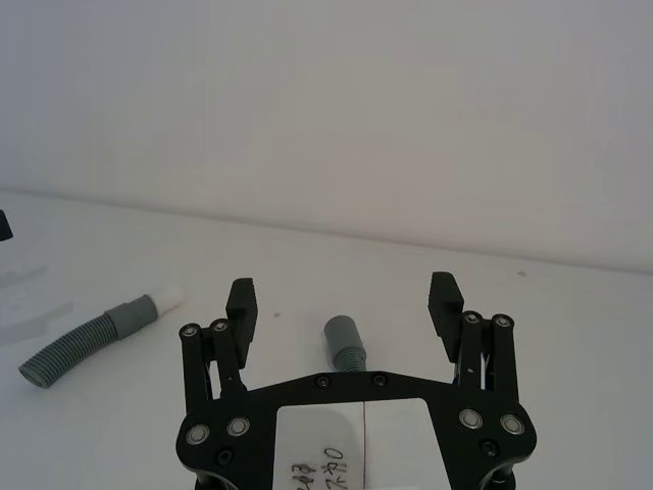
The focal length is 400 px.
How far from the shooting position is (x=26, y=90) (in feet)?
1.493

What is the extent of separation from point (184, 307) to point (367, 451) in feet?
1.023

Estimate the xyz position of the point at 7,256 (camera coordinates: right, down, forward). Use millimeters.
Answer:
(-342, 13, 423)

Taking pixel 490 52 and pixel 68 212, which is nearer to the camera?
pixel 490 52

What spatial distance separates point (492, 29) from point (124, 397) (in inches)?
16.81

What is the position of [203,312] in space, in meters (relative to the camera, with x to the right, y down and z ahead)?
(-0.116, 0.063, 0.370)

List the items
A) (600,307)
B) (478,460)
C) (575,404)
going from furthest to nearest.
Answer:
(600,307), (575,404), (478,460)

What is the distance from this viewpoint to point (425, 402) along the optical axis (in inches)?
4.37

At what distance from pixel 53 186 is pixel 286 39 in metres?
0.372

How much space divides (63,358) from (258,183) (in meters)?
0.267

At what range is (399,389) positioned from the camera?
115mm

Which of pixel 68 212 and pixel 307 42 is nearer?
pixel 307 42

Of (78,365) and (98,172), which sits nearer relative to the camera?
(78,365)

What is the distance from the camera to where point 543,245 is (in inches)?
18.24

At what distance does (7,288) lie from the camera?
0.383 meters

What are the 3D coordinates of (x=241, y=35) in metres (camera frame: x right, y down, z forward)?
(-0.085, -0.205, 0.388)

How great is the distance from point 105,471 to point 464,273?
36.4 centimetres

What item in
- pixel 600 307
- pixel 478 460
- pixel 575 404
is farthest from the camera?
pixel 600 307

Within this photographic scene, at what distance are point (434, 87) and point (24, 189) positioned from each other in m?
0.538

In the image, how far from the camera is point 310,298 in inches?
15.48

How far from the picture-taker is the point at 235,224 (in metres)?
0.500

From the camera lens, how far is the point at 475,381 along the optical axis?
0.414 feet

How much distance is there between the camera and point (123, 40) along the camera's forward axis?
41.0 cm
